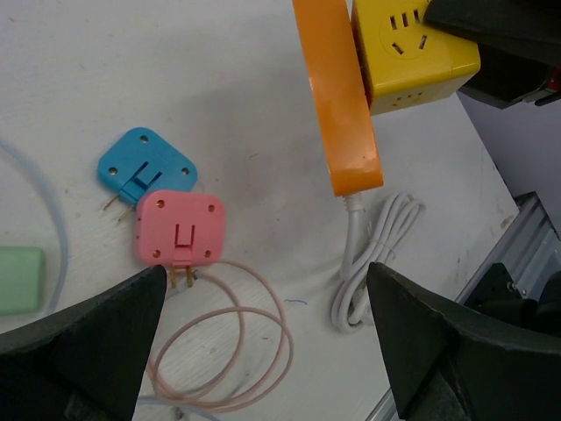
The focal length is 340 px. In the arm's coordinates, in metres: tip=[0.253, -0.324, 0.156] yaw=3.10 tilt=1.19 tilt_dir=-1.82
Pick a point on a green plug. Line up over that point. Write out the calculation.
Green plug: pixel (22, 263)
Where the gripper would land: (188, 290)
Error right in the picture ~ -0.105 m
Error up in the picture ~ 0.010 m
Picture right, in the arm's axes = (cos(yaw), sin(yaw)) = (cos(3.10), sin(3.10)) = (-0.999, 0.042)
Picture up, in the arm's axes = (-sin(yaw), cos(yaw)) = (-0.042, -0.999)
Move = error right * picture right + error up * picture up = -0.105 * (-0.999, 0.042) + 0.010 * (-0.042, -0.999) = (0.104, -0.014) m
Target = tip + move = (0.253, -0.324) + (0.104, -0.014) = (0.357, -0.338) m
Length of the move = sqrt(0.104**2 + (-0.014)**2) = 0.105 m
Lined up to begin with (within 0.02 m)? 0.105 >= 0.02, so no
